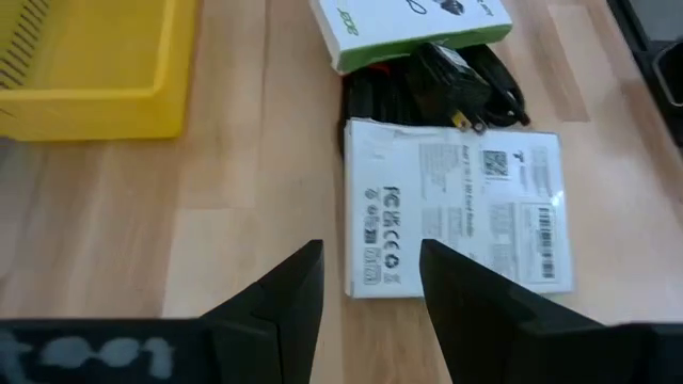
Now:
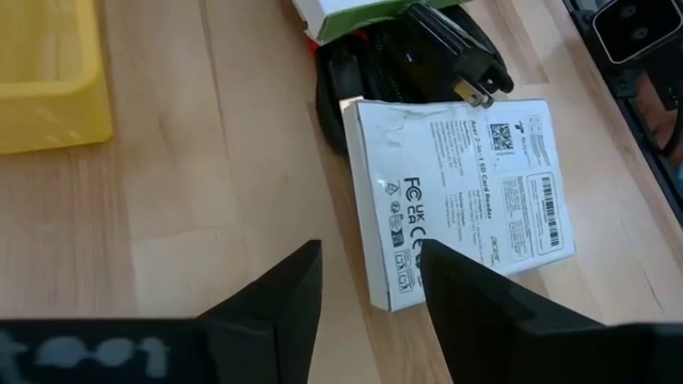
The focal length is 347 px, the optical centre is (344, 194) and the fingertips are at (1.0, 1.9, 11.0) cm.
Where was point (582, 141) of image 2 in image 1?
[621, 183]
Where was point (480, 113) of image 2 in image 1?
[476, 140]
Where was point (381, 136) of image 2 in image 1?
[368, 149]
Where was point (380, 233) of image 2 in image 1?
[352, 230]
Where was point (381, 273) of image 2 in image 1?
[350, 264]
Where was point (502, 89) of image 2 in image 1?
[520, 122]
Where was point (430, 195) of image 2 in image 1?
[408, 205]
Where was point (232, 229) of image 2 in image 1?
[248, 212]
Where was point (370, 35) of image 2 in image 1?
[392, 68]
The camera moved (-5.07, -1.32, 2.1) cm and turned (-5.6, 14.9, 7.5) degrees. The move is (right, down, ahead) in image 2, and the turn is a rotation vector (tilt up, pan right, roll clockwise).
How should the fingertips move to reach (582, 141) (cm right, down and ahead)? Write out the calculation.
In image 1: (621, 183)
Lens distortion: small
With the camera's turn undone = (621, 183) rotated by (5.6, -14.9, -7.5) degrees = (494, 127)
Disparity in x = 494 − 582 = -88 px
Pixels from centre = 494 − 344 = 150 px
Depth = (focal length × move right − pixels from centre × move ahead) / disparity = (347 × (-5.07) − 150 × 2.1) / (-88) = (-1759.29 − 315) / (-88) = -2074.29 / (-88) = 23.6 cm
Right of the camera ≈ 16.4 cm
Down from the camera ≈ -3.7 cm
Offset = (right, down, depth) − fingertips = (16.4, -3.7, 23.6) − (1.0, 1.9, 11.0) = (15.4, -5.6, 12.6) cm
If I closed now, would that point be between the fingertips? no
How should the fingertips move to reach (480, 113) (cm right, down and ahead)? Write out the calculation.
In image 1: (476, 140)
Lens distortion: small
With the camera's turn undone = (476, 140) rotated by (5.6, -14.9, -7.5) degrees = (372, 98)
Disparity in x = 372 − 480 = -108 px
Pixels from centre = 372 − 344 = 28 px
Depth = (focal length × move right − pixels from centre × move ahead) / disparity = (347 × (-5.07) − 28 × 2.1) / (-108) = (-1759.29 − 58.8) / (-108) = -1818.09 / (-108) = 16.8 cm
Right of the camera = (x − centre x) × depth / focal length = (480 − 344) × 16.8 / 347 = 6.6 cm
Down from the camera = (y − centre y) × depth / focal length = (113 − 194) × 16.8 / 347 = -3.9 cm
Offset = (right, down, depth) − fingertips = (6.6, -3.9, 16.8) − (1.0, 1.9, 11.0) = (5.6, -5.8, 5.8) cm
If I closed now, would that point be between the fingertips? no
